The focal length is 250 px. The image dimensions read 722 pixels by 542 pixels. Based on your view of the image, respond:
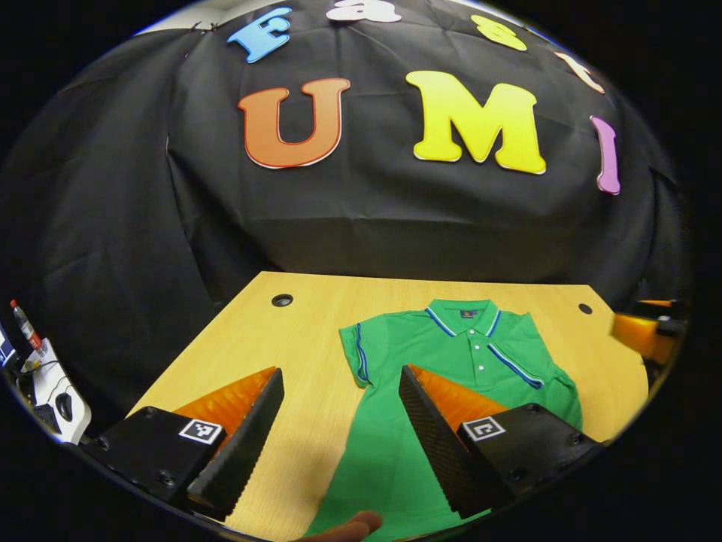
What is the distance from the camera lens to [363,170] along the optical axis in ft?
1.71

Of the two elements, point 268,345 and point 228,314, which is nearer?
point 268,345

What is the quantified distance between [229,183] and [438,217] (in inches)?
22.35

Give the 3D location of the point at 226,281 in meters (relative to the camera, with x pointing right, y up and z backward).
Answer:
(-0.454, -0.040, -0.726)

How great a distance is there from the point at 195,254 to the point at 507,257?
36.65 inches

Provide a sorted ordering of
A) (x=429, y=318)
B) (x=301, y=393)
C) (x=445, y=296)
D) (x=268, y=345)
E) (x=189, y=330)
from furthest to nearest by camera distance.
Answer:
(x=189, y=330)
(x=445, y=296)
(x=429, y=318)
(x=268, y=345)
(x=301, y=393)

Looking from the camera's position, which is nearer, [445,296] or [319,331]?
[319,331]

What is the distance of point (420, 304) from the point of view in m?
0.53

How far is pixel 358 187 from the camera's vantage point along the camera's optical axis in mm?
542

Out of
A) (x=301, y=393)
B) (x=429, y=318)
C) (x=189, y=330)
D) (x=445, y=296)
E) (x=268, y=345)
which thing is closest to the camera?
(x=301, y=393)

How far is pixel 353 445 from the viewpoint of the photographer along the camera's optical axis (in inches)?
8.82

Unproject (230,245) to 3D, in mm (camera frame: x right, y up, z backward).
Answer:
(-404, 92, -667)

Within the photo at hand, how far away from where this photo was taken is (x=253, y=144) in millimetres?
521

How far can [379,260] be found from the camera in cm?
62.5

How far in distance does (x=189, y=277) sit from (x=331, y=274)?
46.9 cm

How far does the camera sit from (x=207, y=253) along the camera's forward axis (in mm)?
672

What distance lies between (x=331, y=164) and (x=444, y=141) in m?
0.28

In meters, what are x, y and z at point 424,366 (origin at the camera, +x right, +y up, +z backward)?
(0.103, -0.170, -0.347)

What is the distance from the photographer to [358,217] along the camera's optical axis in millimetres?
575

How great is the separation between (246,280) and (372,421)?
2.088ft

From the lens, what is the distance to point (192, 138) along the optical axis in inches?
18.42

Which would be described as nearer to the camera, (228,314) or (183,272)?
(228,314)

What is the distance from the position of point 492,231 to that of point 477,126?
300mm
